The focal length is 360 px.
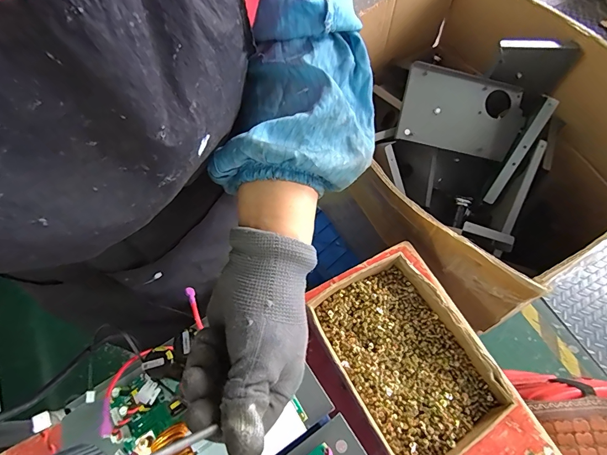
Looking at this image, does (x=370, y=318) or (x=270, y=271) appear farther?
(x=370, y=318)

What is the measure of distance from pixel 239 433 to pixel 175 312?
210mm

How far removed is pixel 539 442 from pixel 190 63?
0.493 m

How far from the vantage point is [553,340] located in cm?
114.8

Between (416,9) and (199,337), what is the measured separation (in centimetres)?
96.1

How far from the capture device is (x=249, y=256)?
0.759 feet

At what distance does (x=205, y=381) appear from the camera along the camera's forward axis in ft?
0.722

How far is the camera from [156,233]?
284 millimetres

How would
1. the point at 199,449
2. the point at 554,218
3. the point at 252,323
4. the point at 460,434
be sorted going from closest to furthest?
the point at 252,323 < the point at 199,449 < the point at 460,434 < the point at 554,218

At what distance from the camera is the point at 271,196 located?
24.2 cm

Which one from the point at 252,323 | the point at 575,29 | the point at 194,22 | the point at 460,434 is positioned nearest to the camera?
the point at 194,22

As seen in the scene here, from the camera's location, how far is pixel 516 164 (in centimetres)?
69.1

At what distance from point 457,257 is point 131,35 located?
0.487 m

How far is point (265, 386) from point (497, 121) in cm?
72.4

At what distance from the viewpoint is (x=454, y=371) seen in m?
0.413

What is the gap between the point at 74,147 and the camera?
14.2 cm

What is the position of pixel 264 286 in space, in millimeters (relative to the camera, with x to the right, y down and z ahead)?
(-24, 36, 221)

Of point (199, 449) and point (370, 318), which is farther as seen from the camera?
point (370, 318)

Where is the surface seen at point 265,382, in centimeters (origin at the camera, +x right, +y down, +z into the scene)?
(-2.2, 8.9, 20.9)

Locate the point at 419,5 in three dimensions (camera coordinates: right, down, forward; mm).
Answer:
(282, -541, 882)

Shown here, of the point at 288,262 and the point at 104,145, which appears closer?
the point at 104,145

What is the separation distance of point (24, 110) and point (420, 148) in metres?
0.713

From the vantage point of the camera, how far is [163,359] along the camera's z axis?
30.4 centimetres
